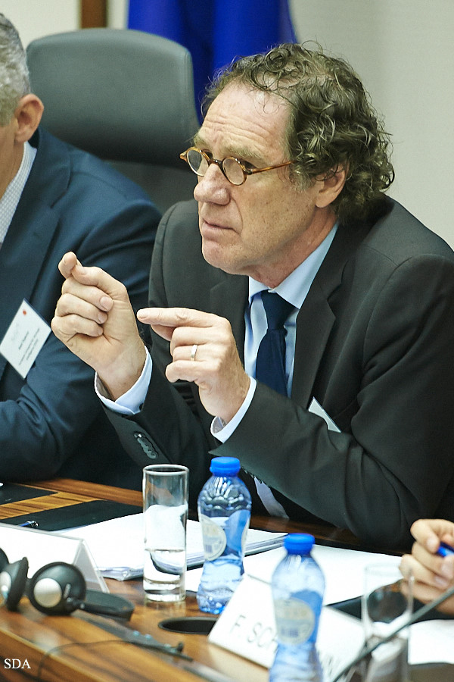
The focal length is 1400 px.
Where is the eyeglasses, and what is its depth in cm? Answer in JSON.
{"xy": [224, 164], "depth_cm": 179.4}
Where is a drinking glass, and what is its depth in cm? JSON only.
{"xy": [166, 531], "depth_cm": 144.0}
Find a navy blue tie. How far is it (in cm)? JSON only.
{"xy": [273, 343], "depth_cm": 184.3}
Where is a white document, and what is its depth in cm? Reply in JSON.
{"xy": [129, 545], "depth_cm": 159.2}
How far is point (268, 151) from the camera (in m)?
1.789
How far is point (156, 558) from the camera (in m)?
1.448
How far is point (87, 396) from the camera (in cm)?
205.1
